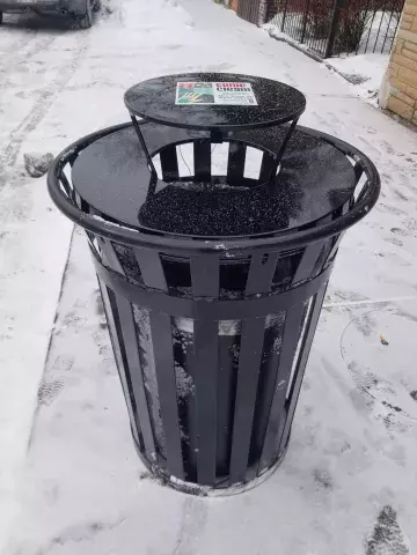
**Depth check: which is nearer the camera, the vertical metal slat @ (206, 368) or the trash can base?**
The vertical metal slat.

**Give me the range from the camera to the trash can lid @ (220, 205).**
Roughly 170 centimeters.

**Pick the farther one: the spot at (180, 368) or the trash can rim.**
The spot at (180, 368).

